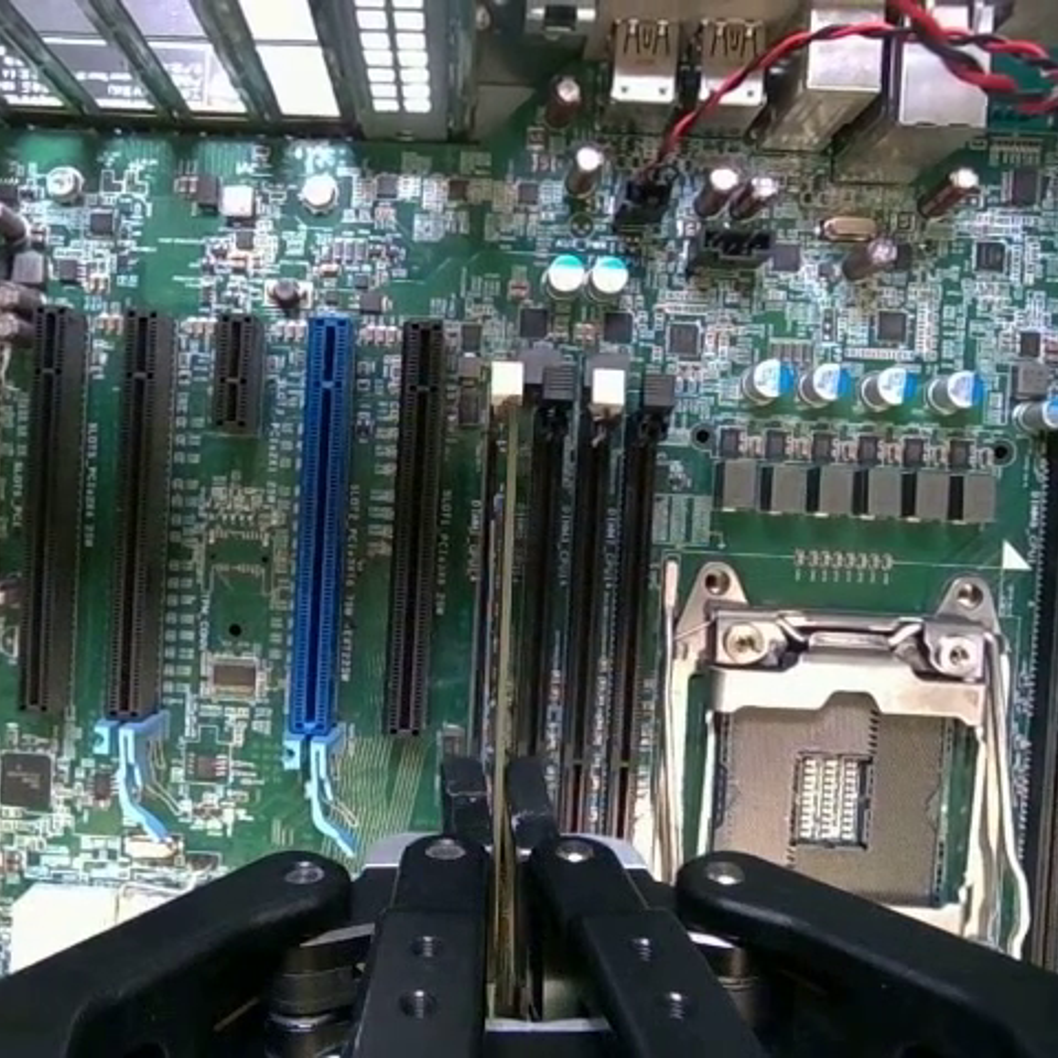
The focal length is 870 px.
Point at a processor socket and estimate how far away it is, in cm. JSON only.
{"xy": [832, 774], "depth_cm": 19.1}
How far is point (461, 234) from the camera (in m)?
0.194
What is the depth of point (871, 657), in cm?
18.6
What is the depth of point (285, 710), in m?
0.195
